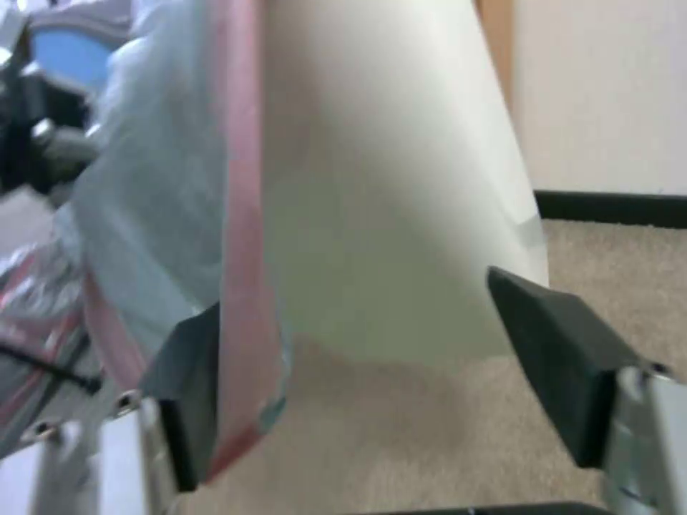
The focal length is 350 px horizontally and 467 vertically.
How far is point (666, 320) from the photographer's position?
0.592 meters

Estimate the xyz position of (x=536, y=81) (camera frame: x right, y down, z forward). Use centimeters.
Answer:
(39.4, -27.2, 70.5)

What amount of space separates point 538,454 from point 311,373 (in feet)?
1.245

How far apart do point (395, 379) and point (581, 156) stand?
1.780 ft

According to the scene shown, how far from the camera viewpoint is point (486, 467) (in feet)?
1.631

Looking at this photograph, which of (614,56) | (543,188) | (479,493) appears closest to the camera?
(479,493)

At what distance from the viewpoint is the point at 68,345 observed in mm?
806

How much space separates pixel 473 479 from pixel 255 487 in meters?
0.330

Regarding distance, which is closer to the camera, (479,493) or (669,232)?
(479,493)

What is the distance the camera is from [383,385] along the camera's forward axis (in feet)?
1.995

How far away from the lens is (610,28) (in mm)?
618

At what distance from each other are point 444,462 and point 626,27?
25.38 inches

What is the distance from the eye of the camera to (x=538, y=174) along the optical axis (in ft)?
2.584

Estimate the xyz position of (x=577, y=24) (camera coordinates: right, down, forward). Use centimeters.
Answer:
(43.1, -32.5, 63.4)

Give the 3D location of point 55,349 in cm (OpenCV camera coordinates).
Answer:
(-66.4, 15.6, 79.5)

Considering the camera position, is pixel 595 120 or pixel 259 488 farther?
pixel 595 120

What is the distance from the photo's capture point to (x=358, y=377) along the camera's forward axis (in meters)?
0.627

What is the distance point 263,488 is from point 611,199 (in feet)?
2.712

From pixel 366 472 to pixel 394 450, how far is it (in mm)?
50

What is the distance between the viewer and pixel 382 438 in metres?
0.550

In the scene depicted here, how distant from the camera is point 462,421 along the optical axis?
542 millimetres

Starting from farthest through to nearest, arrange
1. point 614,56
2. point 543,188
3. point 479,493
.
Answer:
point 543,188, point 614,56, point 479,493

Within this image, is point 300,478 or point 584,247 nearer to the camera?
point 300,478
